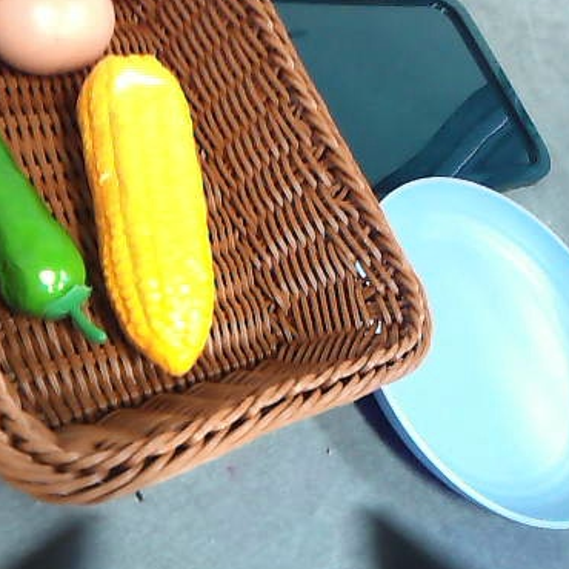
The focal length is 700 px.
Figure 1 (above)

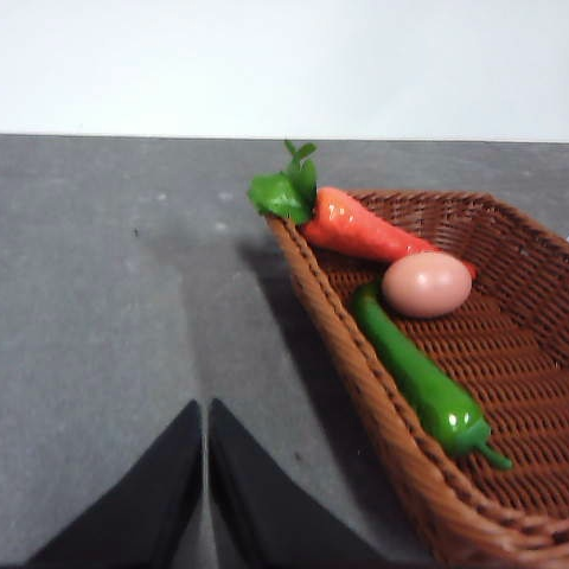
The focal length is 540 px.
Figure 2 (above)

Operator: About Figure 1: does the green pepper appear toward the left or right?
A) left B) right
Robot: A
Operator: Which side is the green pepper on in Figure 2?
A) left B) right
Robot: B
